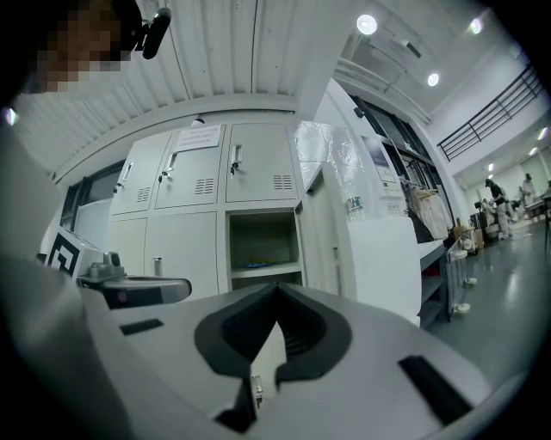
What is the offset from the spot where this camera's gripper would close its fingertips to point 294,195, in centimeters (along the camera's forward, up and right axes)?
(36.8, 14.4, 7.1)

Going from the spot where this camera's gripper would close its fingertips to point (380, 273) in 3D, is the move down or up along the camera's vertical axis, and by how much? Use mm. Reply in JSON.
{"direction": "down", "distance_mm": 143}

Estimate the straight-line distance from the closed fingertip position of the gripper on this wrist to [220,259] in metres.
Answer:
0.330

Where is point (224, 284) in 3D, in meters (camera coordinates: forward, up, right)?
(0.362, -0.203, -0.163)

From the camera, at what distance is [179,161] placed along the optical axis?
1.458 feet

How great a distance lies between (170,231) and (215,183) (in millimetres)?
238

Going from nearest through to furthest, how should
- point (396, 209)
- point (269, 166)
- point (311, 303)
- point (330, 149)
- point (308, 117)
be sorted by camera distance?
point (311, 303), point (269, 166), point (330, 149), point (396, 209), point (308, 117)

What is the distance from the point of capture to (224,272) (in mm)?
372

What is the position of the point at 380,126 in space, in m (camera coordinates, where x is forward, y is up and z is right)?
(2.144, 2.181, 2.430)

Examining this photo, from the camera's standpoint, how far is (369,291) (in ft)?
1.166

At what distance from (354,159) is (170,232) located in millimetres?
899

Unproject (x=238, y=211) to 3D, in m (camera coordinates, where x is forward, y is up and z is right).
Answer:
(0.438, 0.028, -0.132)

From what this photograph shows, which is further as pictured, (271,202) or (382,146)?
(382,146)

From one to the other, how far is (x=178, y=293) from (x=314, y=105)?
1854 mm

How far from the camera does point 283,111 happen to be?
1.262m

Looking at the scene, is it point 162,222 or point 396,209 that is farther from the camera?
point 396,209

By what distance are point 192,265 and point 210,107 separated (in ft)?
5.410

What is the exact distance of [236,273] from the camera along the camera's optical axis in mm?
377

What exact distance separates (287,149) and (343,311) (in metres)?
0.597

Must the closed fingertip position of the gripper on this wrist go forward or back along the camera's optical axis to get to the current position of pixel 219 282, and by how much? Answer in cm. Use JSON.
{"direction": "forward", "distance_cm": 25.6}

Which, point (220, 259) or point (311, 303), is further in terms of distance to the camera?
point (220, 259)

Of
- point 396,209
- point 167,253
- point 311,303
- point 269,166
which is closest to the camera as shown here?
point 311,303

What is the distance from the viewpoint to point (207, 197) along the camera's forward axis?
425mm

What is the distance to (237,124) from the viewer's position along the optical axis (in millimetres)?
533

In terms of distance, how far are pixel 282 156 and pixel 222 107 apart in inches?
51.81

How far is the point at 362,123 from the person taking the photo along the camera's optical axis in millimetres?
1512

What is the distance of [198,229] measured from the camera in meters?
0.393
